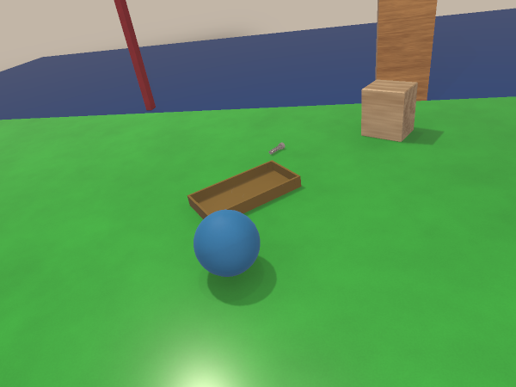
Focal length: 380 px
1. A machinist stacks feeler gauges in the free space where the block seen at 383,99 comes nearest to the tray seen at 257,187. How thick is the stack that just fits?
4.0 inches
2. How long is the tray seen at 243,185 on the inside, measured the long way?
3.1 inches
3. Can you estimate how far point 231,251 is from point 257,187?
4.5 inches
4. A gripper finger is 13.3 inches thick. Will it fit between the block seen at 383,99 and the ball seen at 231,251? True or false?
False
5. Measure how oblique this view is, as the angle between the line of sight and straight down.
59°
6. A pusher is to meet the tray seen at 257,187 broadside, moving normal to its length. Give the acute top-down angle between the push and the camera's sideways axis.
62°
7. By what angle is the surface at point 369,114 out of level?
90°
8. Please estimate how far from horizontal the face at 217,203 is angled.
0°
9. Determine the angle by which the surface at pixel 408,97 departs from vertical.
0°
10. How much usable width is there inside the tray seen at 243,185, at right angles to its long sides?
1.5 inches
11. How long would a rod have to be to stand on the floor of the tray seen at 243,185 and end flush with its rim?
0.3 inches
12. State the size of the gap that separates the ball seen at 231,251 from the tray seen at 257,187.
1.1 inches
